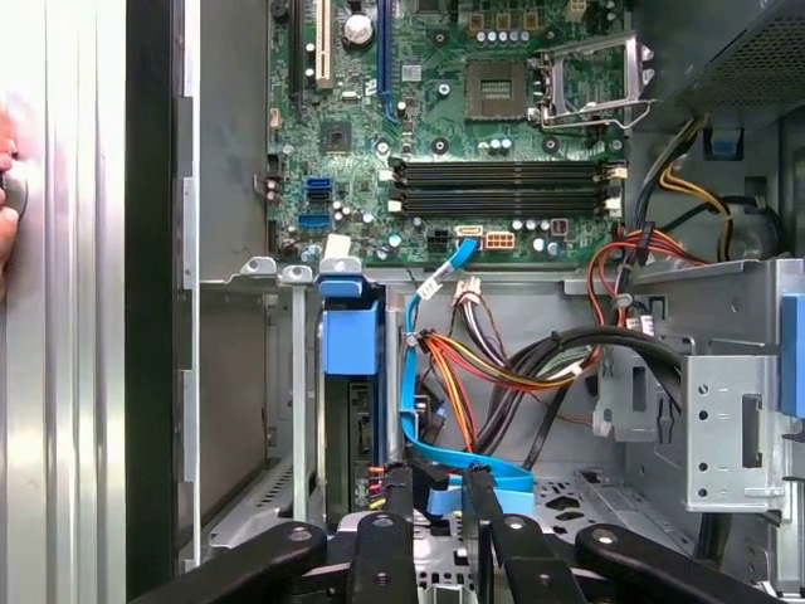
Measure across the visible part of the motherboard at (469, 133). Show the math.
Real size: about 24.2 cm
Opposite edges: (268, 133), (623, 133)
Apparent size = 623 - 268 = 355 px
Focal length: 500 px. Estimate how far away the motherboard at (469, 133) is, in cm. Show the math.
Depth = focal length * real size / apparent size = 500 * 24.2 / 355 = 34.1 cm
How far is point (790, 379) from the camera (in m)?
0.18
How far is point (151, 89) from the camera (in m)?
0.19
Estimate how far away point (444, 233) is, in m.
0.33
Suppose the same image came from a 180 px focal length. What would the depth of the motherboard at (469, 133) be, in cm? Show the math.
Depth = focal length * real size / apparent size = 180 * 24.2 / 355 = 12.3 cm
